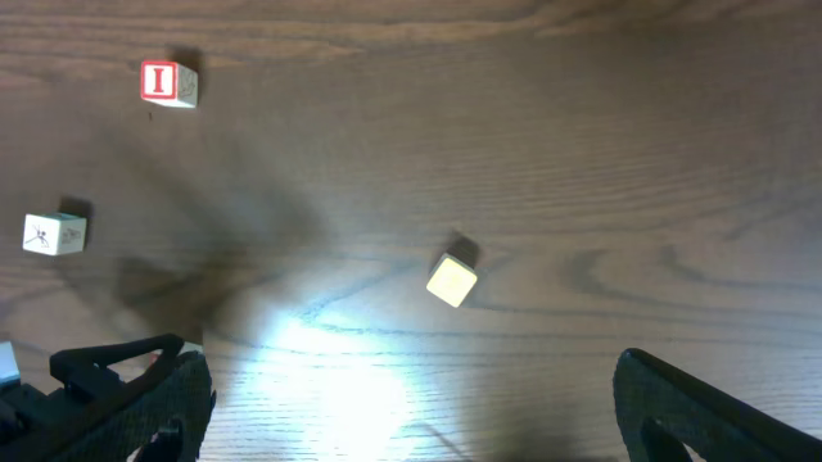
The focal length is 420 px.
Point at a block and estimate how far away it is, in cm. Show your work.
Location: (167, 77)
Opposite edges: (168, 105), (170, 61)
Size in pixels = √((170 - 168)² + (105 - 61)²) = 44 px
True size ≈ 3.4 cm
Distance from the camera = focal length · true size / size in pixels = 420 · 3.4 / 44 = 32.5 cm
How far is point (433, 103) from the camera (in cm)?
34.8
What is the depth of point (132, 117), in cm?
36.3
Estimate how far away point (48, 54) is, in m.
0.36
